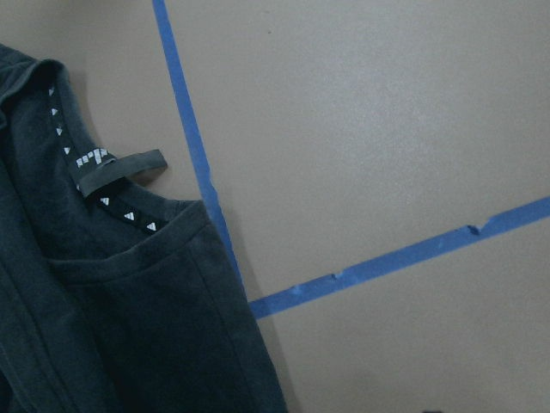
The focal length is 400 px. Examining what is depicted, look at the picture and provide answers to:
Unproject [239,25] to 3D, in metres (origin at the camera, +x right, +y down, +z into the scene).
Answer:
(-0.027, -0.134, 0.296)

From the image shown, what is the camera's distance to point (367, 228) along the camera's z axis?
21.3 centimetres

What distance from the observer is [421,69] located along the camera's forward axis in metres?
0.25

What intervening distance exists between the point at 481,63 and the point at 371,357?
18.6cm

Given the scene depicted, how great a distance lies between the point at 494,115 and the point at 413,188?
0.07 metres

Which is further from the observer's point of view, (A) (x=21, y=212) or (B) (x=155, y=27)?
(B) (x=155, y=27)

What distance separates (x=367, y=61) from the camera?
260mm

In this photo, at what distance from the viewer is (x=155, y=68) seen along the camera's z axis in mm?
295

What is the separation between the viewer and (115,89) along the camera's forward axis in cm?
29.5

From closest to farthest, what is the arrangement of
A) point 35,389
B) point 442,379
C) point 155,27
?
point 442,379 → point 35,389 → point 155,27

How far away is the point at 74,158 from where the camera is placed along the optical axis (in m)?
0.27

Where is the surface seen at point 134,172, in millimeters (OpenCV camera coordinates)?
(-88, -20, 248)

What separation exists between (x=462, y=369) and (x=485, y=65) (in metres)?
0.18

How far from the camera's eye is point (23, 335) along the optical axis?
0.21m

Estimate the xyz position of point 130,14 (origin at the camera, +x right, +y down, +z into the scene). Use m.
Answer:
(-0.120, -0.157, 0.326)

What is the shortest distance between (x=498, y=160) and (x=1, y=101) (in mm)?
346

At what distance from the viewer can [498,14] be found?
25.5cm

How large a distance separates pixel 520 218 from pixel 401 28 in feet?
0.48

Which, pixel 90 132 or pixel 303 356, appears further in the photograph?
pixel 90 132

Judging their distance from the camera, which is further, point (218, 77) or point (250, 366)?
point (218, 77)

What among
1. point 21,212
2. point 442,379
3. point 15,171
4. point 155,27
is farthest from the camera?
point 155,27

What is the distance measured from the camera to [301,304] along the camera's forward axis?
0.20 meters

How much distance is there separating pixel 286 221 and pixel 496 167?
117 mm
